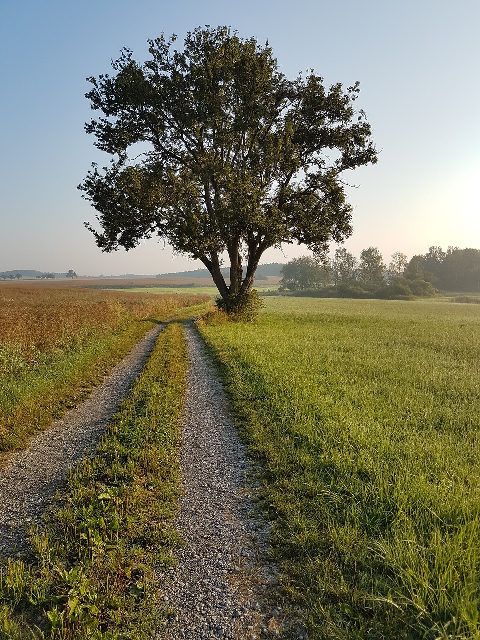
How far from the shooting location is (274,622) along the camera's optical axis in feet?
8.21

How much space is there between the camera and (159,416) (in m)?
6.38

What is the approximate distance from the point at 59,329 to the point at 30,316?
1.04 m

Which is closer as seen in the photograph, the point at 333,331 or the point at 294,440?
the point at 294,440

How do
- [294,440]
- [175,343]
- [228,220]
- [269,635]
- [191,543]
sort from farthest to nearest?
1. [228,220]
2. [175,343]
3. [294,440]
4. [191,543]
5. [269,635]

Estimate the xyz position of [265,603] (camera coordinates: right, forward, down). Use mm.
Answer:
(207, 2674, 2330)

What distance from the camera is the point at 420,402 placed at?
6875 mm

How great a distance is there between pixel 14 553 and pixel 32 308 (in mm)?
15975

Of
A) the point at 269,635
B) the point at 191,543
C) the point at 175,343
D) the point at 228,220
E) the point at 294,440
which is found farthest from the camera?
the point at 228,220

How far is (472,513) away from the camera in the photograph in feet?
11.3

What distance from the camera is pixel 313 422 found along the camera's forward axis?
230 inches

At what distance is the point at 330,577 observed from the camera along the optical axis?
9.14ft

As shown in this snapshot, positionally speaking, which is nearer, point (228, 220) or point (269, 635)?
point (269, 635)

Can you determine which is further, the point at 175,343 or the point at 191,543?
the point at 175,343

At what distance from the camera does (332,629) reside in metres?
2.36

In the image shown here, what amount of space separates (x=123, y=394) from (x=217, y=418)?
290cm

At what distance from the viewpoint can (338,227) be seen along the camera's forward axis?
74.3ft

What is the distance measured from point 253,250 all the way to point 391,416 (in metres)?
19.1

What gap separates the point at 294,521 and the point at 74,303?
80.5ft

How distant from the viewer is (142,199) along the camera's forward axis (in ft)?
59.6

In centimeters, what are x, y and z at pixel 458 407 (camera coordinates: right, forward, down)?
(446, 664, 178)

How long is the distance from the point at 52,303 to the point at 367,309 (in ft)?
111

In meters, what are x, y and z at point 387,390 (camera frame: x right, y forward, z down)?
(3.47, 7.68, 1.67)
